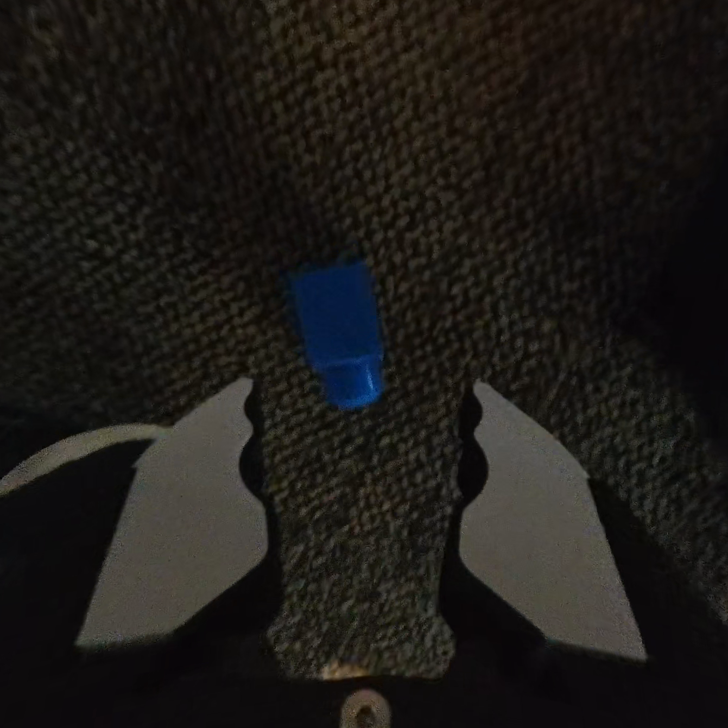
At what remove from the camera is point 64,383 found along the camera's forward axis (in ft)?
0.71

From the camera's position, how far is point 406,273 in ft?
0.70

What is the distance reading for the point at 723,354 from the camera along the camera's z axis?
173 mm

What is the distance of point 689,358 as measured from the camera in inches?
7.66

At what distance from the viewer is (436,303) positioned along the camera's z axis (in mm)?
214

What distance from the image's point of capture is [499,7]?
199mm

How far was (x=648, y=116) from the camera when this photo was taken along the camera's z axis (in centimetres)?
20.4

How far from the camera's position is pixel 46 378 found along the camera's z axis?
216mm

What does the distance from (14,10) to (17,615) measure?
9.70 inches

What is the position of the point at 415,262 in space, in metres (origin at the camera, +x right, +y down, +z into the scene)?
(0.024, -0.046, 0.212)

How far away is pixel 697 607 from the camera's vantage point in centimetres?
6.1

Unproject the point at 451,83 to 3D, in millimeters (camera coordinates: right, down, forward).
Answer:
(37, -118, 203)

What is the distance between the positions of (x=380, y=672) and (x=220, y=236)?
0.25 meters

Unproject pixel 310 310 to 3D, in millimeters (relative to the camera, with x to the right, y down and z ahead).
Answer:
(-22, -21, 184)
